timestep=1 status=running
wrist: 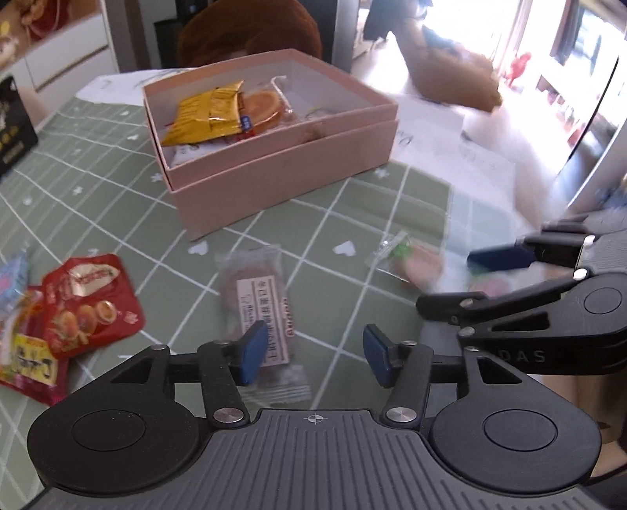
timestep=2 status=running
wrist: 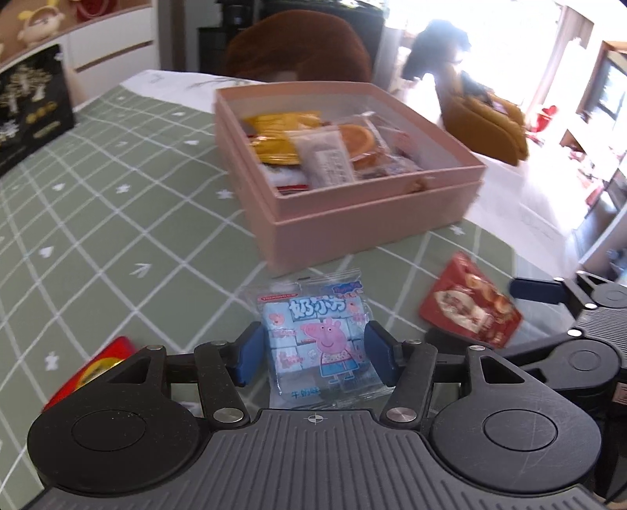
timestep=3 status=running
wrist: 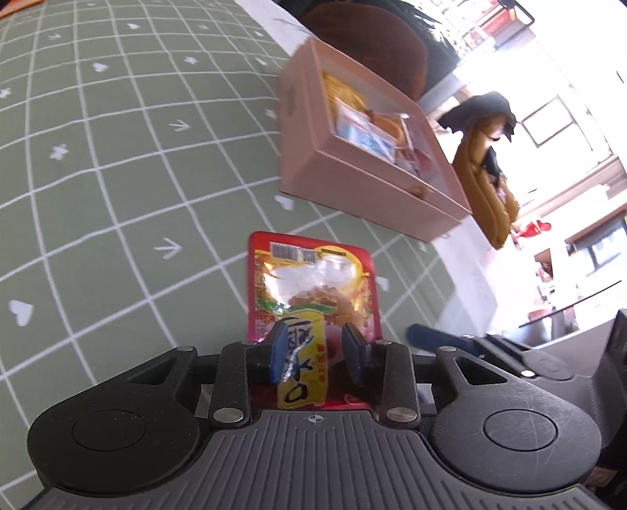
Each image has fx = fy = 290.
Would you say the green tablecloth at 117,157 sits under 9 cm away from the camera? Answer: no
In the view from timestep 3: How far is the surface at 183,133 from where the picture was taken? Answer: Approximately 19.8 cm.
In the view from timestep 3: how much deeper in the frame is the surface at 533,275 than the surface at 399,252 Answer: The surface at 533,275 is 273.4 cm farther back.
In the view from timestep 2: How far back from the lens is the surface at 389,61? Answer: Depth: 170.7 cm.
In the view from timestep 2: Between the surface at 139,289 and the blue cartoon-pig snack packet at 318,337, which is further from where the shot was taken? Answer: Probably the surface at 139,289.
